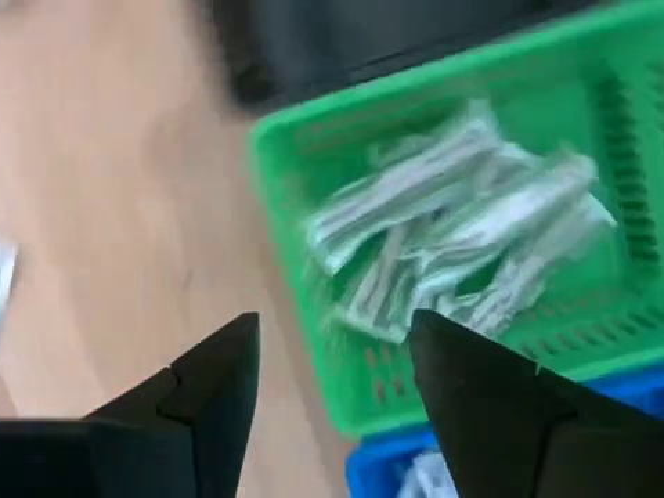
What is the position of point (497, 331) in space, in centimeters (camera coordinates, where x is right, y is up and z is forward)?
(6.5, -3.3, 18.5)

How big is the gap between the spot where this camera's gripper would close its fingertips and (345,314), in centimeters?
7.5

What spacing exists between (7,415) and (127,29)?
19.1 cm

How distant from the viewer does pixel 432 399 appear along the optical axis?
0.313 feet

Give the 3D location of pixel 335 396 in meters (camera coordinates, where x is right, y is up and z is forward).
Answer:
(0.001, -0.049, 0.150)

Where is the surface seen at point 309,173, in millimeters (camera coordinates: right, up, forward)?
(-10, 32, 191)

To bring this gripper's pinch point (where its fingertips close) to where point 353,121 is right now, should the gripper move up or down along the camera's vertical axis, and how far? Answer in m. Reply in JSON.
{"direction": "up", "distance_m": 0.065}

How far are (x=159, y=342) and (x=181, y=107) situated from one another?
0.107 m

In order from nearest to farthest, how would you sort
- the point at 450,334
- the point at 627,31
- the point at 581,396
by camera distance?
the point at 581,396, the point at 450,334, the point at 627,31

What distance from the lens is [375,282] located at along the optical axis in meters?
0.186

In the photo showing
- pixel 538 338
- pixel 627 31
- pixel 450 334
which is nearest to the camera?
pixel 450 334

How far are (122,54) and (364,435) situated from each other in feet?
0.596

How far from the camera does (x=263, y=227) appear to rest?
0.197m

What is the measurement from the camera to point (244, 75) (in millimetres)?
188

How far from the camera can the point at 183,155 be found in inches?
7.56

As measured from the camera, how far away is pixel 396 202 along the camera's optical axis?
0.577 feet

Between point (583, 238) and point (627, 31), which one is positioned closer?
point (627, 31)

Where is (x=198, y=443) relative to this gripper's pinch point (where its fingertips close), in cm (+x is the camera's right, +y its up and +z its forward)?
(-1.8, -0.7, -5.2)

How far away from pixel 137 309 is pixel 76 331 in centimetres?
3.2

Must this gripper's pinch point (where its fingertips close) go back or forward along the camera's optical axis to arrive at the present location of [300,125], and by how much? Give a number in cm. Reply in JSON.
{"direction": "forward", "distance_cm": 3.4}

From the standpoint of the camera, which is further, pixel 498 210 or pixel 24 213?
pixel 24 213

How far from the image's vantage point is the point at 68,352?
0.658ft

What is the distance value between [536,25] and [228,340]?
0.174 meters

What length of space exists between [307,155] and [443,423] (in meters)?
0.124

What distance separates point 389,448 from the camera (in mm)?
151

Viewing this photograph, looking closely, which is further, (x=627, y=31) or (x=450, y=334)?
(x=627, y=31)

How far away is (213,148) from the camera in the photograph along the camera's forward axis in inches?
7.57
